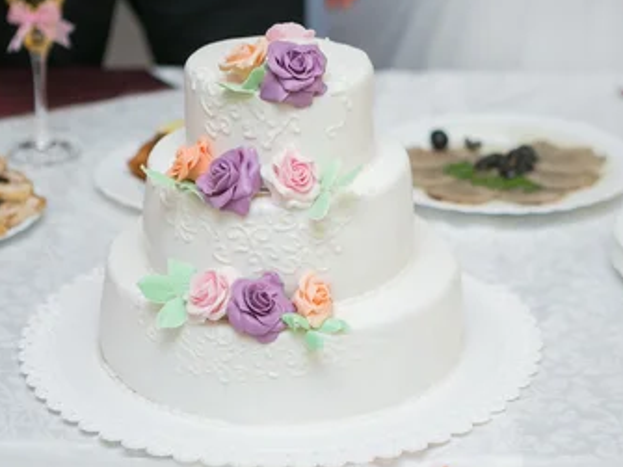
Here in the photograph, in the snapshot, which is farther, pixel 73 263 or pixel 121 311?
pixel 73 263

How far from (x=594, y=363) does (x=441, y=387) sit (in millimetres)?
152

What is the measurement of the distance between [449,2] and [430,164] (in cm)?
106

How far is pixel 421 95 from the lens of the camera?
6.30 ft

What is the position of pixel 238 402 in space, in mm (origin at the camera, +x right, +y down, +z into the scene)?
(-60, 139, 1081)

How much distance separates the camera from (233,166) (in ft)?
3.46

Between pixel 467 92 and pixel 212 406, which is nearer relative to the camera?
pixel 212 406

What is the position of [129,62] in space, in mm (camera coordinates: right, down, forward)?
(-482, -453, 3458)

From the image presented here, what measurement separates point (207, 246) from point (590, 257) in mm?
498

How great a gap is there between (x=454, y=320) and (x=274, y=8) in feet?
3.83

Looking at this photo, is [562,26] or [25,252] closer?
[25,252]

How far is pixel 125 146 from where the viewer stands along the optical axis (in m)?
1.70

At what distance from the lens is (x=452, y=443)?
1.07 m

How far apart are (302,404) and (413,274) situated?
16cm

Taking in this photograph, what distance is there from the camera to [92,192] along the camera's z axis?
1.58 m

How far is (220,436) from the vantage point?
1070 millimetres

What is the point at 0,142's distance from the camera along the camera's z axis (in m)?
1.74

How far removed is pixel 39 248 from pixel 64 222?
7 centimetres

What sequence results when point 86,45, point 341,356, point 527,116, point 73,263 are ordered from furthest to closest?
point 86,45
point 527,116
point 73,263
point 341,356

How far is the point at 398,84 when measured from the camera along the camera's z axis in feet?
6.45

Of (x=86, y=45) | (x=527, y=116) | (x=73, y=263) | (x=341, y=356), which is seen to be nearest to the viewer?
(x=341, y=356)

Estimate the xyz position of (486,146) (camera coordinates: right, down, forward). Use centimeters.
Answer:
(23, -11, 169)

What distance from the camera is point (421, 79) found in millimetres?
1977
